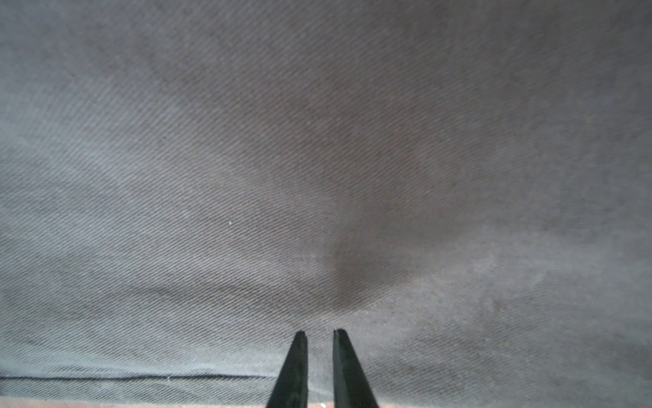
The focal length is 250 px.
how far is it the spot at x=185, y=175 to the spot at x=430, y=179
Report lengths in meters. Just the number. 0.084
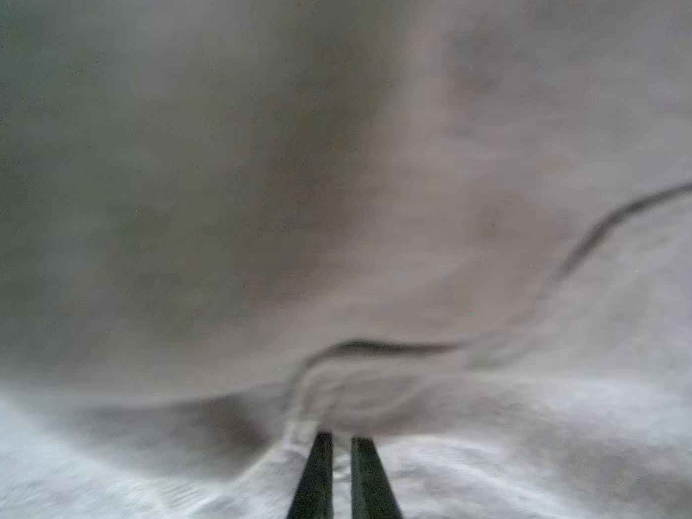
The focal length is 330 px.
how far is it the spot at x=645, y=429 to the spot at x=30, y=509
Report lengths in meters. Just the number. 0.176
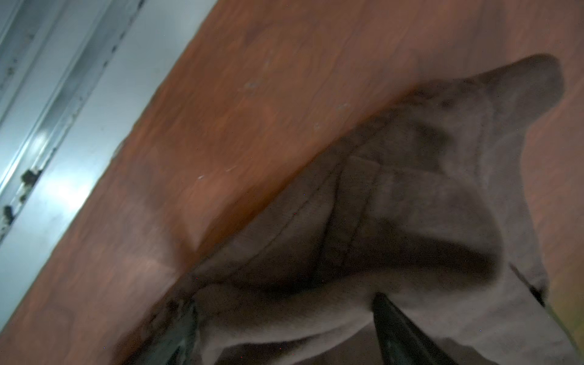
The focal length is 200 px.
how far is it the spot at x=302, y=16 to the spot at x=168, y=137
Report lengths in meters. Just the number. 0.070
